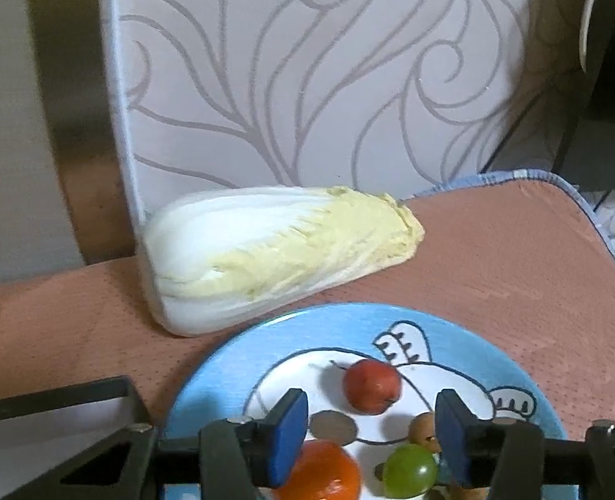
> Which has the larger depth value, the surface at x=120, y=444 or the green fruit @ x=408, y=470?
The green fruit @ x=408, y=470.
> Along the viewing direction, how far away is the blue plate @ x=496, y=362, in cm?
23.1 centimeters.
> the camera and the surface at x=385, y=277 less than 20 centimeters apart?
Nope.
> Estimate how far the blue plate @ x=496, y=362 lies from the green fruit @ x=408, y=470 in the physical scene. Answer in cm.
8.3 centimeters.
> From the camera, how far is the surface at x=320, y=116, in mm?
430 millimeters.
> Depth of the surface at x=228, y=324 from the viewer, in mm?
263 millimeters.
